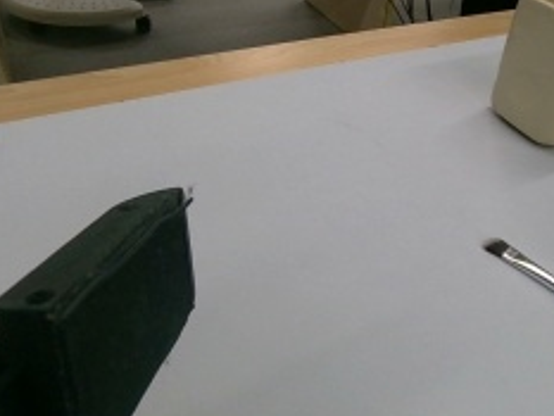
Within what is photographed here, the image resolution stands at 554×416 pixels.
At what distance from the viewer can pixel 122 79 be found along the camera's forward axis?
1.611ft

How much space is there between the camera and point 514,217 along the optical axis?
329 mm

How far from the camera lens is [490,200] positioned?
1.126 ft

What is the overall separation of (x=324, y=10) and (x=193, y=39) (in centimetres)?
55.3

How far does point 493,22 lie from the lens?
24.69 inches

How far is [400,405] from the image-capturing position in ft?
0.780

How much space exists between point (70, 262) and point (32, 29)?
207.5 centimetres

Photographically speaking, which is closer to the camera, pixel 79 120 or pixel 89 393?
pixel 89 393

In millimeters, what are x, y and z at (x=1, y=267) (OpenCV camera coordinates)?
(-144, 31, 303)

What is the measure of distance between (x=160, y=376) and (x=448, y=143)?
0.875ft

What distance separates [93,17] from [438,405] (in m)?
1.819

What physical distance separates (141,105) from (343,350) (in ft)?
0.867

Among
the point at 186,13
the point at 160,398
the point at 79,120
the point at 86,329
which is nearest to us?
the point at 86,329

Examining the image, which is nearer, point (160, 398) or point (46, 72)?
point (160, 398)

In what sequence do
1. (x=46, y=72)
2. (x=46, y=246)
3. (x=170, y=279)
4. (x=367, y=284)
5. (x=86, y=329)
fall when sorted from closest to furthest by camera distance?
(x=86, y=329) → (x=170, y=279) → (x=367, y=284) → (x=46, y=246) → (x=46, y=72)

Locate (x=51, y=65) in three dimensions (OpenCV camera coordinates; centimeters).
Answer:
(-69.3, -44.8, 171.7)

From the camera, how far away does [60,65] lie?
1.719 metres

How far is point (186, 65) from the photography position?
1.692 feet

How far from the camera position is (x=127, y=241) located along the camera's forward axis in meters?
0.080

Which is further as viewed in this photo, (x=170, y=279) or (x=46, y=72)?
(x=46, y=72)

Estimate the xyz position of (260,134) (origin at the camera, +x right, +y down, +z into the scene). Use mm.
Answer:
(-11, -56, 398)

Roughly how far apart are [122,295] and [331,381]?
19.1cm

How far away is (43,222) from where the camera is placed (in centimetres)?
32.9
